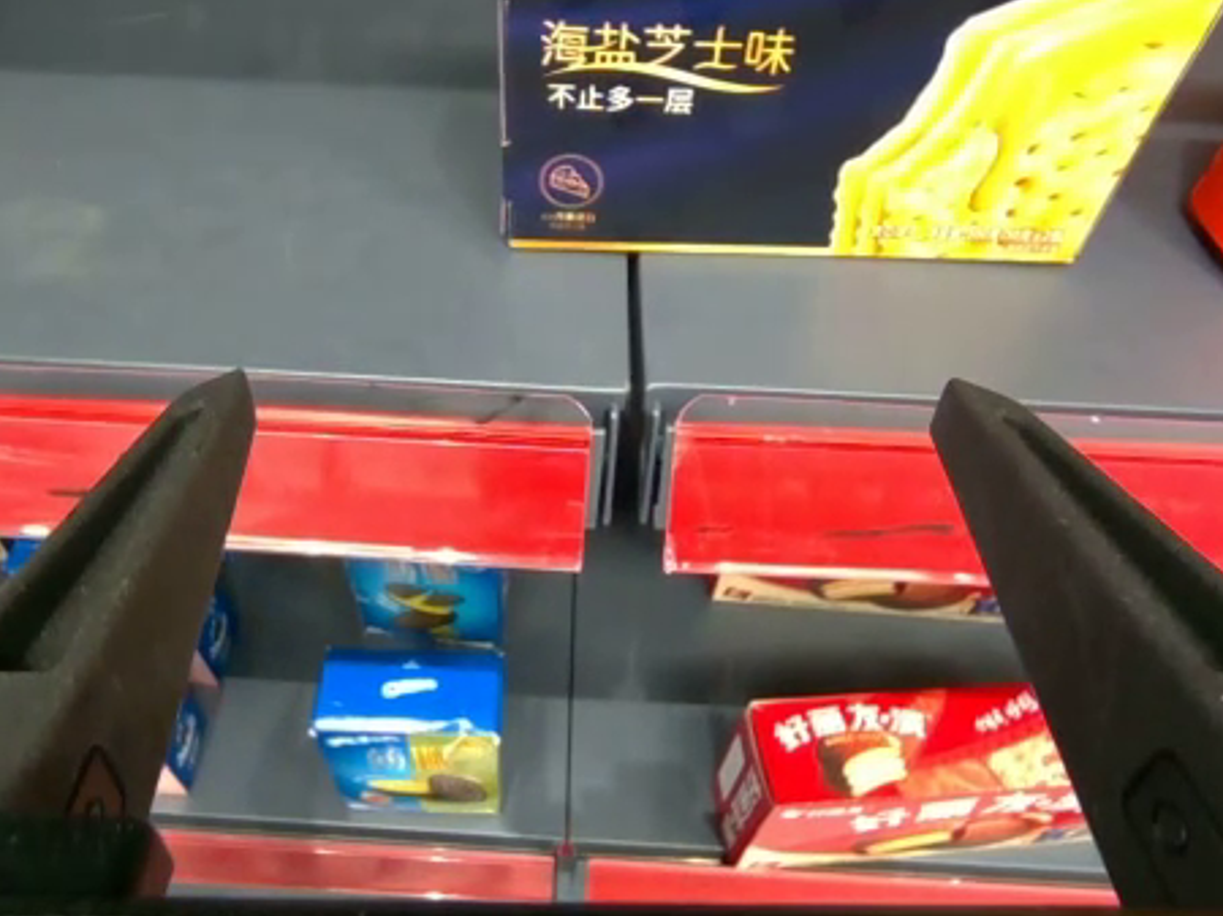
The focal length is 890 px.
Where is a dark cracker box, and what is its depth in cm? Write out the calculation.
Position in the image: (865, 93)
Endpoints: (501, 103), (1167, 103)
Size in pixels = 1167 - 501 = 666 px
True size ≈ 16.0 cm
Depth = focal length × true size / size in pixels = 890 × 16.0 / 666 = 21.4 cm
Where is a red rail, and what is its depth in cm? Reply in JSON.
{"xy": [351, 474], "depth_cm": 22.1}
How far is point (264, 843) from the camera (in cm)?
52.7
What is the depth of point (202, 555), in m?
0.103
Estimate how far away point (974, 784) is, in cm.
46.0
